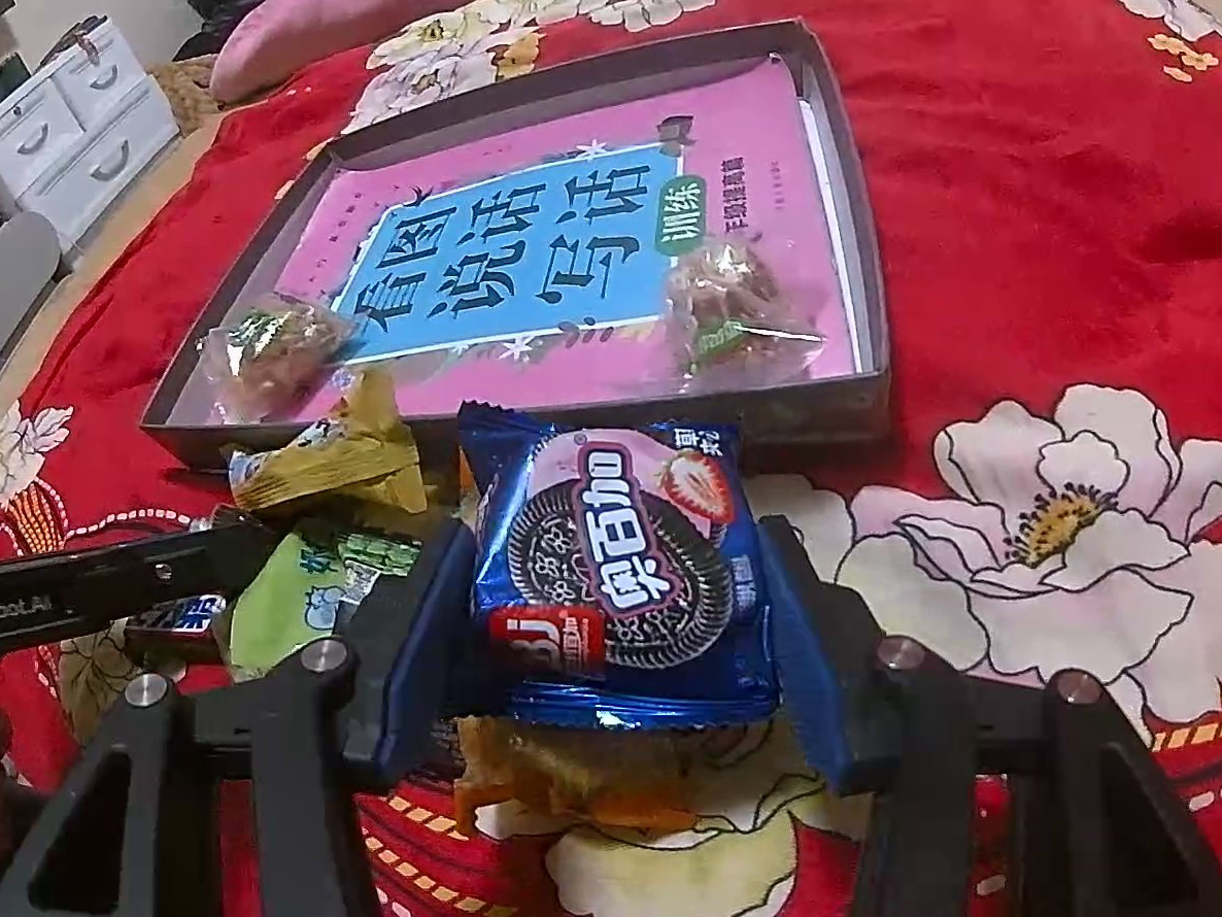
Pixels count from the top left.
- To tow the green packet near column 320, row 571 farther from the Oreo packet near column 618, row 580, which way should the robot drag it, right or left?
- left
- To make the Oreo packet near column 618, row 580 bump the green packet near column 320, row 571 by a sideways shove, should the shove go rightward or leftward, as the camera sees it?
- leftward
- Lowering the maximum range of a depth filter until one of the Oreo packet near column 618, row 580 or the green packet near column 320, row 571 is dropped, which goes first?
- the green packet
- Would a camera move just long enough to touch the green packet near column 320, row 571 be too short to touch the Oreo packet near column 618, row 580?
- no
